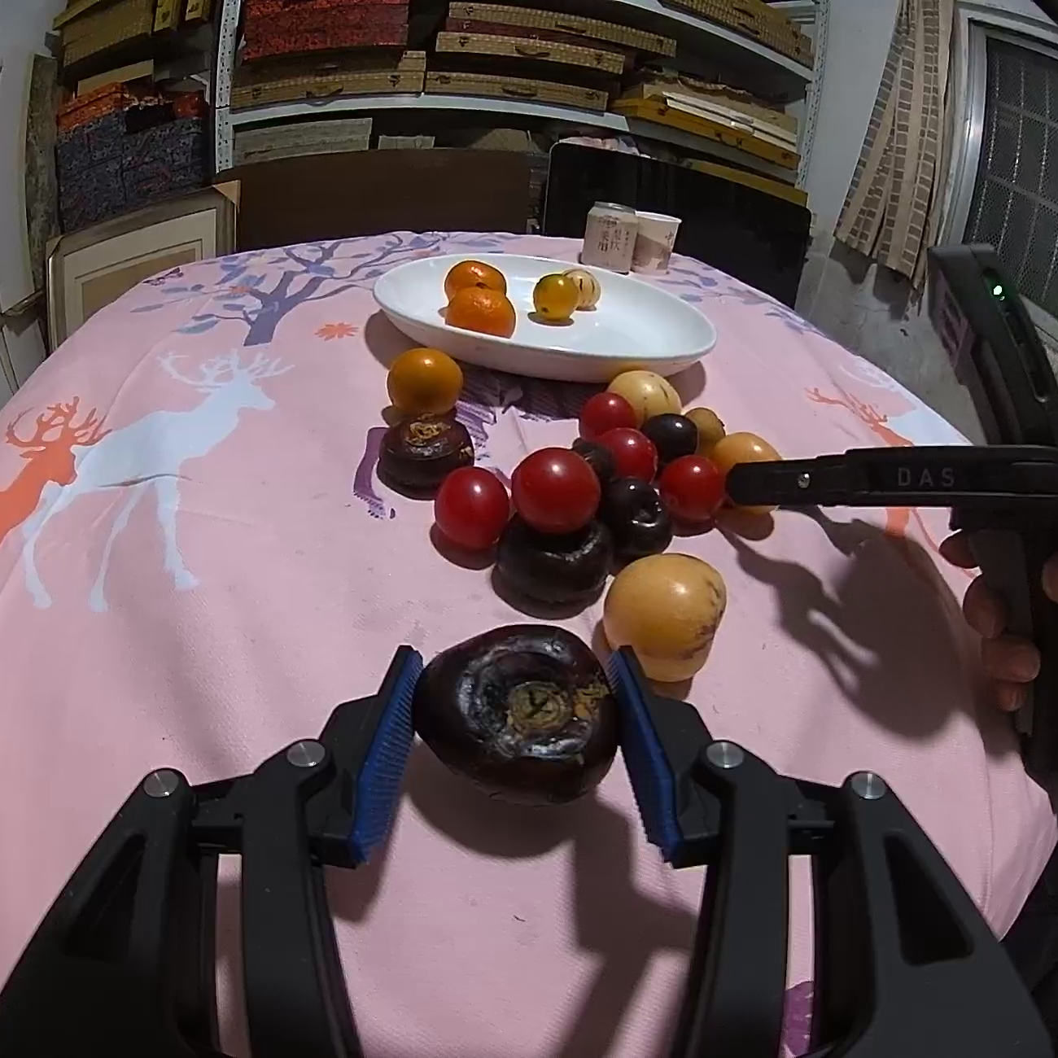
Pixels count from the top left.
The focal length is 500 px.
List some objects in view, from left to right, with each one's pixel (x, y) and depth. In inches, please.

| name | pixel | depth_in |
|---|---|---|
| small orange fruit | [465, 274] | 13.2 |
| red cherry tomato | [472, 506] | 7.0 |
| small orange fruit | [479, 309] | 11.2 |
| red cherry tomato | [556, 491] | 6.2 |
| yellow round fruit | [556, 295] | 13.9 |
| yellow round fruit | [588, 287] | 15.5 |
| red cherry tomato | [601, 413] | 9.3 |
| metal can | [610, 234] | 21.0 |
| white oval plate | [634, 323] | 15.7 |
| red cherry tomato | [634, 455] | 8.5 |
| yellow round fruit | [649, 395] | 9.8 |
| paper cup | [657, 233] | 21.8 |
| yellow round fruit | [669, 608] | 5.4 |
| red cherry tomato | [691, 488] | 8.1 |

